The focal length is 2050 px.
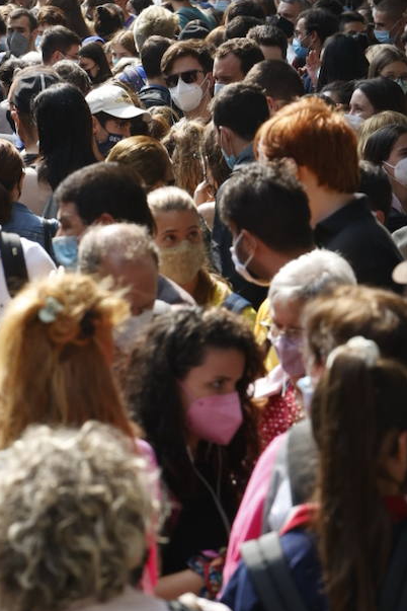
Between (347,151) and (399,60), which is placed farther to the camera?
(399,60)

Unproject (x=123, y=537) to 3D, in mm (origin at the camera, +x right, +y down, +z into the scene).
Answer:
(-113, 325, 2870)

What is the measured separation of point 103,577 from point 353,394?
736 mm

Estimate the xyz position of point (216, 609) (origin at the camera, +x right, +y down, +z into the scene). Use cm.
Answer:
(2, 44, 297)

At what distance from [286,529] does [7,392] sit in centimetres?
56

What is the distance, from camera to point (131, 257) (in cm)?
486

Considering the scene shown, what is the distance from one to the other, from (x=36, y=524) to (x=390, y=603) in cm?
78

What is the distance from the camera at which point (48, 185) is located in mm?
7638

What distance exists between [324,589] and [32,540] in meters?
0.72

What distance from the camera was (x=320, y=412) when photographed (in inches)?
136

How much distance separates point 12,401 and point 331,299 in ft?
2.59

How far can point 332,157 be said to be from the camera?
19.3ft

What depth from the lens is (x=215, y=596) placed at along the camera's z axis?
4.36 m

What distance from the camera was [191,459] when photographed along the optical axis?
4.45 m

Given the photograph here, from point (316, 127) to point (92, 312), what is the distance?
2.32 meters

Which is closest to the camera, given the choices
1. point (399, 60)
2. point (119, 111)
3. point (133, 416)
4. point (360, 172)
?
point (133, 416)

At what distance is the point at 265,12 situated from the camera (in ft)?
49.2

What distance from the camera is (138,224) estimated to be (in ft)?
18.2

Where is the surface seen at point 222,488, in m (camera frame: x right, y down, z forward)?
(0.04, 0.41, 4.53)

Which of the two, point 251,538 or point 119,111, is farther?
point 119,111

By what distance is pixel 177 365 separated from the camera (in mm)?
4373

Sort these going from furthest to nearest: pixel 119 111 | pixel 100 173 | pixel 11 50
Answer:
pixel 11 50
pixel 119 111
pixel 100 173

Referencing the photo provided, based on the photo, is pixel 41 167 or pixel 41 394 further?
pixel 41 167
